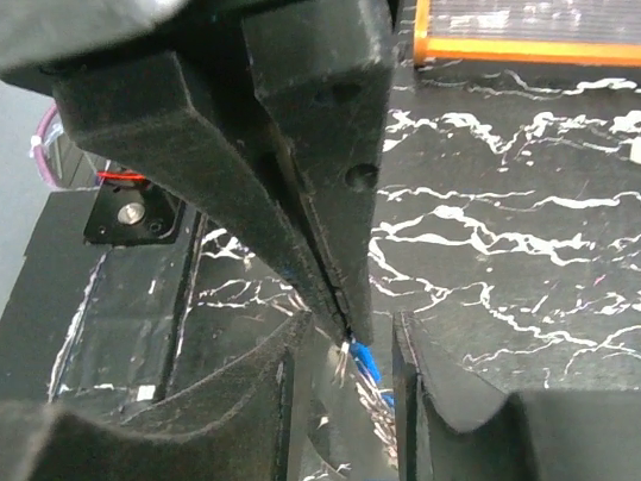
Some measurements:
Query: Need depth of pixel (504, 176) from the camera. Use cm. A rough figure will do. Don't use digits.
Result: Forty centimetres
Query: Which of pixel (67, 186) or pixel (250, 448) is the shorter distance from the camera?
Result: Pixel (250, 448)
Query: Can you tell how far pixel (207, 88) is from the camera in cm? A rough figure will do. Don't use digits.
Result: Nine centimetres
